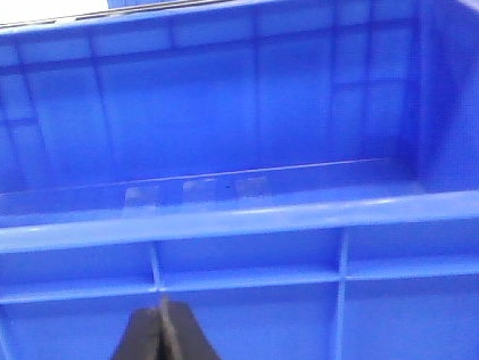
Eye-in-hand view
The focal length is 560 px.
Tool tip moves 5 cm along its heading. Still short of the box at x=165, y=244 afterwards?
Yep
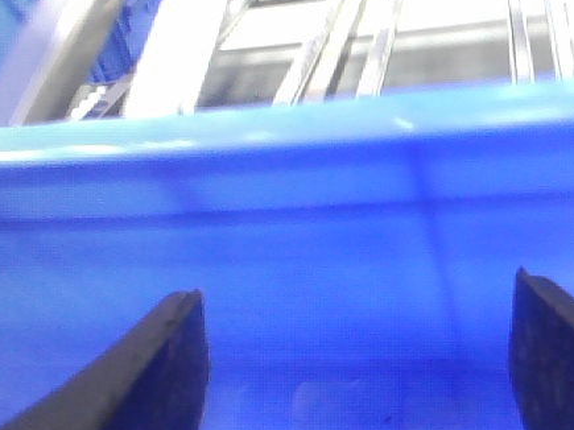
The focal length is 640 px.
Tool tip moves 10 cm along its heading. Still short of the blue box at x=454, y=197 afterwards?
Nope
